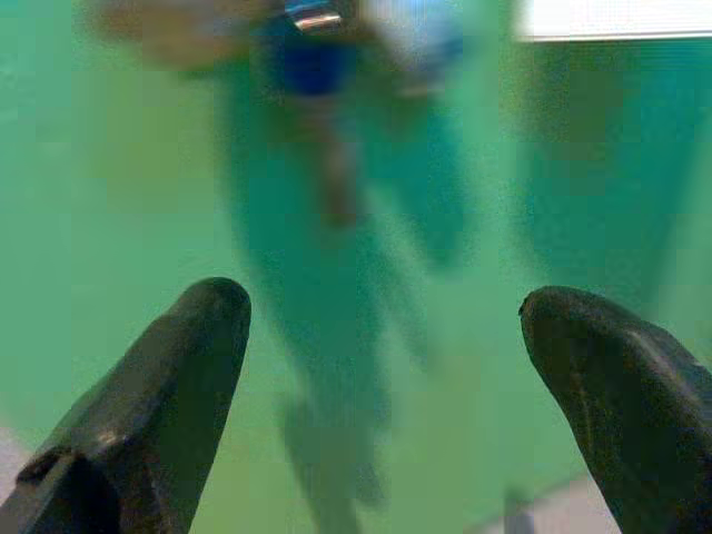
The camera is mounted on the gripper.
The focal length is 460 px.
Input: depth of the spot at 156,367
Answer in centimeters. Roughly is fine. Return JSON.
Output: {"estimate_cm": 6}
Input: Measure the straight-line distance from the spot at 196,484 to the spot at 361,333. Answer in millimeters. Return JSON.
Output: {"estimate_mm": 80}
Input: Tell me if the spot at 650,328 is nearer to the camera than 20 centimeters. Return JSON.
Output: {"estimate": true}
